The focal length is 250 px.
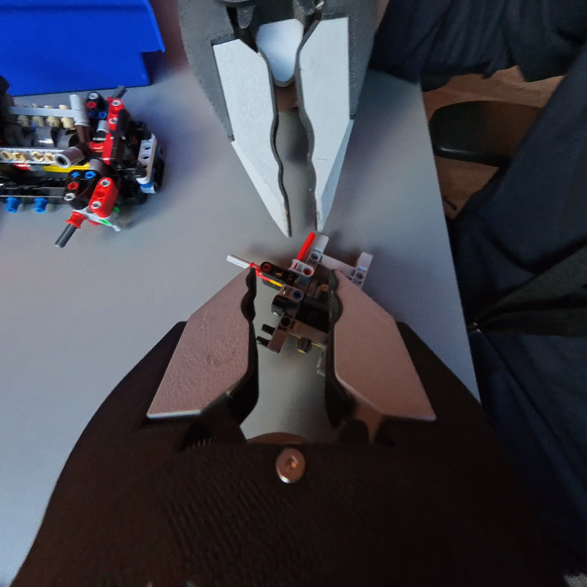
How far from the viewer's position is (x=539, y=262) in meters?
0.159

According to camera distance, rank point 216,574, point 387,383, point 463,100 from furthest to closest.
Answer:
point 463,100 → point 387,383 → point 216,574

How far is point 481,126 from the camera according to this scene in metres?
0.292

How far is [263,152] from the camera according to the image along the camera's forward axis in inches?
5.45

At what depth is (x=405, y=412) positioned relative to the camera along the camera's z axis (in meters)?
0.063

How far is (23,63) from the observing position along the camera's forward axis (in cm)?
17.0

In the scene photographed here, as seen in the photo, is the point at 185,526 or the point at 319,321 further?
the point at 319,321

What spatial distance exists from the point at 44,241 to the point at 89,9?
0.490 ft

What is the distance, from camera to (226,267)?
0.171 meters

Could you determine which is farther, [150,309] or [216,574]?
[150,309]

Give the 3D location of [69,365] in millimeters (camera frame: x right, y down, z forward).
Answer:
(-127, 41, 140)

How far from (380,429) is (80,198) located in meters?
0.191

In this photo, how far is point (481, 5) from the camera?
0.211 m

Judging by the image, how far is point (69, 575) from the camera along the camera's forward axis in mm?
37

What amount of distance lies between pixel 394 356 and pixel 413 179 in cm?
20.1

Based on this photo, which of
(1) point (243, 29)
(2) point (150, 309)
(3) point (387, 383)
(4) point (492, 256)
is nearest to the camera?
(3) point (387, 383)

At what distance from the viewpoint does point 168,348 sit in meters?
0.082

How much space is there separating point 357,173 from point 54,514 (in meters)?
0.242

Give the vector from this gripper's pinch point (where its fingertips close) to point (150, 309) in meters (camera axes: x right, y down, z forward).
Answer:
(-0.090, 0.025, 0.003)

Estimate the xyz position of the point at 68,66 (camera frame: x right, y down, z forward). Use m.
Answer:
(-0.164, -0.165, 0.179)

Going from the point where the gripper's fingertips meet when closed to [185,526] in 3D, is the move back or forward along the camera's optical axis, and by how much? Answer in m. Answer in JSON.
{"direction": "back", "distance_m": 0.110}

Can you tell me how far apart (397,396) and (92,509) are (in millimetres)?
71

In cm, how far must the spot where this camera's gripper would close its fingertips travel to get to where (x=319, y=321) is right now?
3.6

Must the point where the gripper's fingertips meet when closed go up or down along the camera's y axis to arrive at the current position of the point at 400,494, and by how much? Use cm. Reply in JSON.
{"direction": "down", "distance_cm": 5.2}

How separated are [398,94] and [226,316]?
0.966 ft

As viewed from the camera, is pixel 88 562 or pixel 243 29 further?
pixel 243 29

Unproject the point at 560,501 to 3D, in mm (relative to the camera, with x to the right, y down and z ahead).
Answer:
(165, 128, 152)
